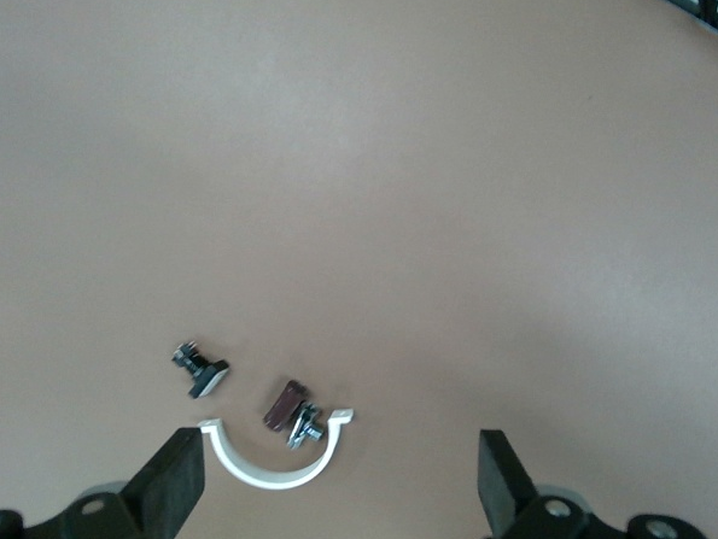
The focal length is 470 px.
<question>Is distance camera to the spot at pixel (x=584, y=275) smaller than 80 cm? Yes or no?</question>
<answer>yes</answer>
<question>What's the distance from my viewpoint to the spot at pixel (x=492, y=28)? Measure in centimeters.</question>
<answer>50.9 cm</answer>
<question>Need to know the nearer one: the spot at pixel (x=116, y=420) or the spot at pixel (x=412, y=3).</question>
<answer>the spot at pixel (x=412, y=3)</answer>
